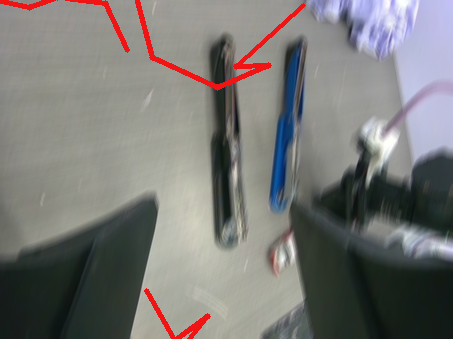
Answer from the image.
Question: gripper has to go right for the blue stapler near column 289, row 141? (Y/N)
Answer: Y

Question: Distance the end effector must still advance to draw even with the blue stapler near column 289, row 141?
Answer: 237 mm

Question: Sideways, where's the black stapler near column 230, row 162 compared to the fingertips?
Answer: 7 mm to the right

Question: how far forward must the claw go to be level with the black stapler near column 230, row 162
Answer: 163 mm

